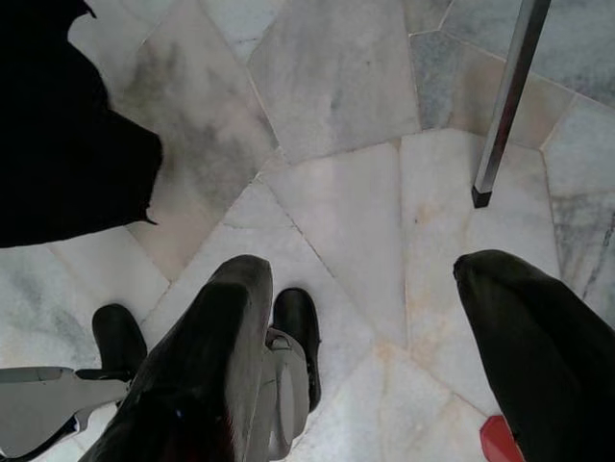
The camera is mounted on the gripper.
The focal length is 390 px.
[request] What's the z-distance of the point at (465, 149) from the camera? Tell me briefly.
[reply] About 0.679 m from the camera.
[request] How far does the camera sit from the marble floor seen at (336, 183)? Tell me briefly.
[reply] 0.685 m or so.
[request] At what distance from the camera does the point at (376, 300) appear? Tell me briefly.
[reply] About 0.673 m.
